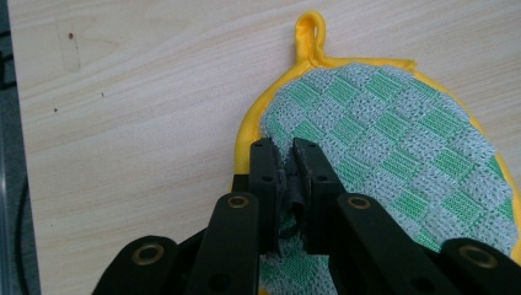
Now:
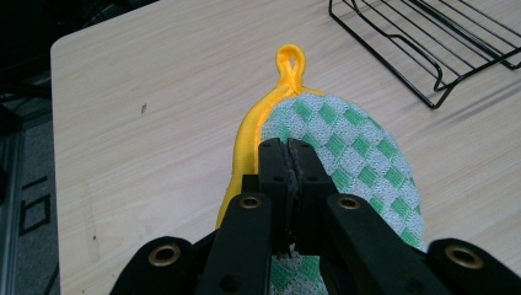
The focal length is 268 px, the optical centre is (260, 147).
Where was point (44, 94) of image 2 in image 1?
out of view
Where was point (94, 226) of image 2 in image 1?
[69, 20]
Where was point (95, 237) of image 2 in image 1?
[71, 36]
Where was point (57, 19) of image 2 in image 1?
out of view
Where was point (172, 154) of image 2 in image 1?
out of view
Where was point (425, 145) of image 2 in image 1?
out of view
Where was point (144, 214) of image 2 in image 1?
[153, 12]
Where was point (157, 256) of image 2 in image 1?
on the gripper
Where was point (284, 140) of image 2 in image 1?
moved
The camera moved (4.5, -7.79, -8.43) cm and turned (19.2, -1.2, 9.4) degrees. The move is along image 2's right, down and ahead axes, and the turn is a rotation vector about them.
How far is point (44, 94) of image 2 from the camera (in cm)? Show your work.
In image 1: out of view, so can't triangulate
Depth by eye ≈ 120.8 cm
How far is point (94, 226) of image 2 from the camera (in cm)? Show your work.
In image 1: (69, 20)
Lens distortion: small
With the camera's turn undone = (69, 20) rotated by (-19.2, 1.2, -9.4) degrees = (81, 147)
Parallax in y = 147 - 226 = -79 px
Pixels from centre = 147 - 147 = 0 px
Depth = (focal length × move down - pixels from centre × move ahead) / parallax = (268 × (-7.79) - 0 × (-8.43)) / (-79) = (-2087.72 - 0) / (-79) = -2087.72 / (-79) = 26.4 cm
